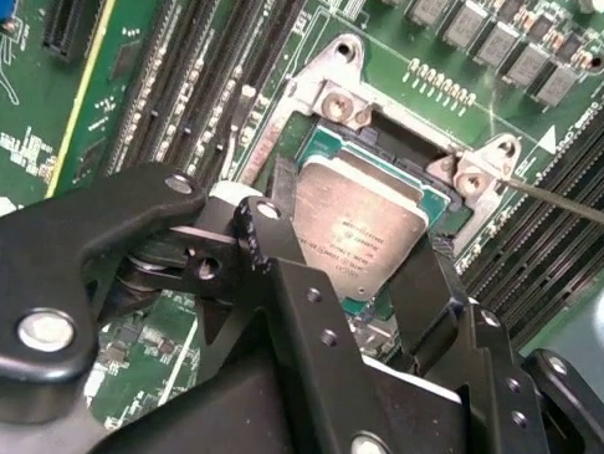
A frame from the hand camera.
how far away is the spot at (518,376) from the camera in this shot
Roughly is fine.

10 centimetres.

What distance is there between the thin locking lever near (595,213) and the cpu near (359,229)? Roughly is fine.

6 centimetres.

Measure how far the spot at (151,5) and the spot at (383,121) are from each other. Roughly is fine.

7 centimetres.

